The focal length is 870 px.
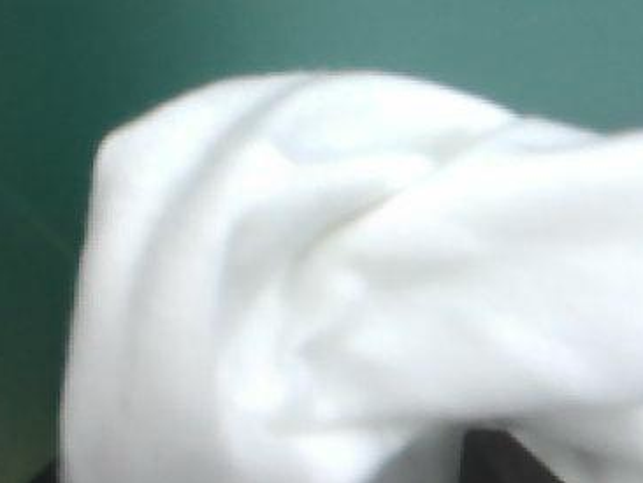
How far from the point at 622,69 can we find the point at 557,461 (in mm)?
61

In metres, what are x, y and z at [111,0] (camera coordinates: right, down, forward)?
(-0.033, -0.038, 0.137)

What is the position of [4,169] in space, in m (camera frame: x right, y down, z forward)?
(-0.050, -0.011, 0.137)

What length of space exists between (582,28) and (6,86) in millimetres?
91

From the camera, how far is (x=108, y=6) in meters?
0.137

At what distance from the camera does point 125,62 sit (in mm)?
137

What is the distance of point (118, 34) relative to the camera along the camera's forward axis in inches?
5.41

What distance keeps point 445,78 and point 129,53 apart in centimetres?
5.0

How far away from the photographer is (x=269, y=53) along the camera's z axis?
5.41 inches

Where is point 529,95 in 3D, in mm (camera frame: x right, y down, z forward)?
(32, -23, 138)

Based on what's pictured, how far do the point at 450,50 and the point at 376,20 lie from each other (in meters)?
0.012

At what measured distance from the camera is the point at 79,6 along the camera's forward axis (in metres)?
0.137

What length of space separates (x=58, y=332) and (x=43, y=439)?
0.69 inches

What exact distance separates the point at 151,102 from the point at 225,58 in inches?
0.53

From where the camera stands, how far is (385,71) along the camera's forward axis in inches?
5.41

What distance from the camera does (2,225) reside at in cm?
13.8

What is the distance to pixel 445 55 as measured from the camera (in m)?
0.137

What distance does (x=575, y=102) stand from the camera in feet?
0.451
